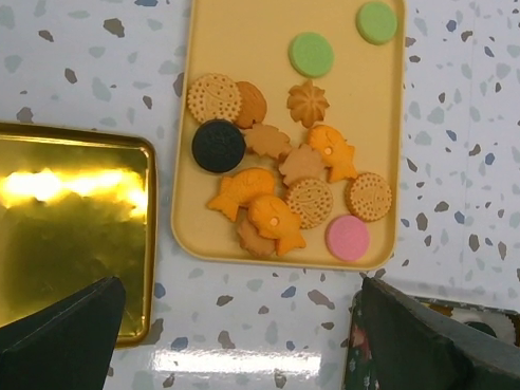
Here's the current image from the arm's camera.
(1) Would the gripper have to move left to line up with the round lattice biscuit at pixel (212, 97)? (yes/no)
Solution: yes
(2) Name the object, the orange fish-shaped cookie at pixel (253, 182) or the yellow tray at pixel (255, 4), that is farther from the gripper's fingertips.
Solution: the yellow tray
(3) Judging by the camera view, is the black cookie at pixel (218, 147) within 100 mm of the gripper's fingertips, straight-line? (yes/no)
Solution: no
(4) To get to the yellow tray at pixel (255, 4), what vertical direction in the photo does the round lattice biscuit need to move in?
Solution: up
